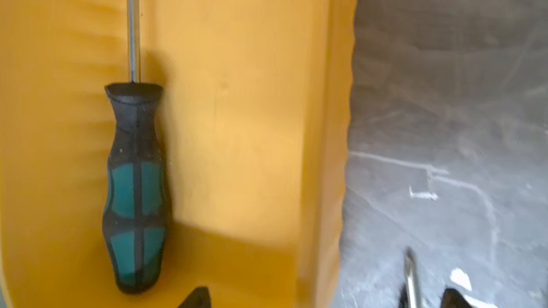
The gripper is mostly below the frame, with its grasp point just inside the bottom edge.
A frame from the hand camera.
Operator: What is the Euclidean distance from the gripper fingertips to the teal-handled screwdriver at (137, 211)?
A) 128 millimetres B) 78 millimetres C) 211 millimetres
Robot: A
